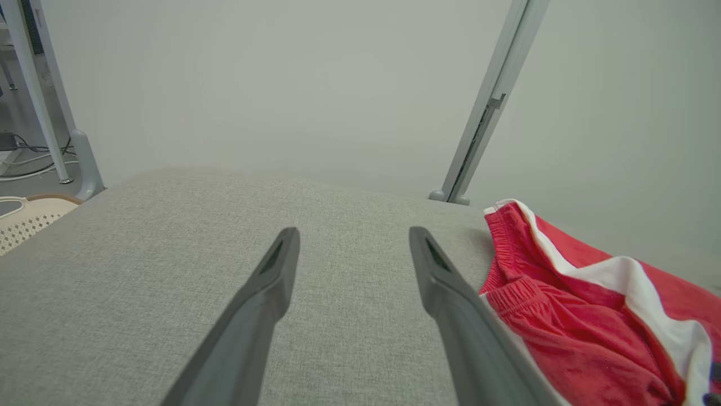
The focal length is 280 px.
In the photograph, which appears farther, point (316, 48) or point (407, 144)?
point (407, 144)

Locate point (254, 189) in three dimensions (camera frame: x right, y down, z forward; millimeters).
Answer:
(-136, -34, 359)

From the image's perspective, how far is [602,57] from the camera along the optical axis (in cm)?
56.6

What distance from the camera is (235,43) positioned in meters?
0.572

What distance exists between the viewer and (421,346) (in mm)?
195

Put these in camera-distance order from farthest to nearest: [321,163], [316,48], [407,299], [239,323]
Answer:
[321,163] > [316,48] > [407,299] > [239,323]

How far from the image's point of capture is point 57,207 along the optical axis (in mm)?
615

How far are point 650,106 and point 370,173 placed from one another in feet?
2.239

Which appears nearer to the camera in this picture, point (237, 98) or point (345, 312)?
point (345, 312)

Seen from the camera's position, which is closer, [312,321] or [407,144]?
[312,321]

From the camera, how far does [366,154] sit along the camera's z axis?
2.309 feet

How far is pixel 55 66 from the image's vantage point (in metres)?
0.592

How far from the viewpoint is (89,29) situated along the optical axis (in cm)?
55.3

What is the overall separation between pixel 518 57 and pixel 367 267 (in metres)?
0.601

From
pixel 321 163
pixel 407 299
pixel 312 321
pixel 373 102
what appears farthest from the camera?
pixel 321 163

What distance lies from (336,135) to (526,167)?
496 mm

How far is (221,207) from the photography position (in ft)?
1.005

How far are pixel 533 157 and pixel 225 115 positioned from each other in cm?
77.0

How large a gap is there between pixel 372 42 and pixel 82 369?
0.641 metres

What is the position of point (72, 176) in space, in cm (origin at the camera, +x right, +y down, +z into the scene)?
(-102.7, -14.0, 94.5)

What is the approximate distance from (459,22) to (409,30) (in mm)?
101

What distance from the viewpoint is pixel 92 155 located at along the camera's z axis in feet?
2.347

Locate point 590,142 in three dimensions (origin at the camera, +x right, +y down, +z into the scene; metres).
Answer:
(0.570, -0.182, 0.667)
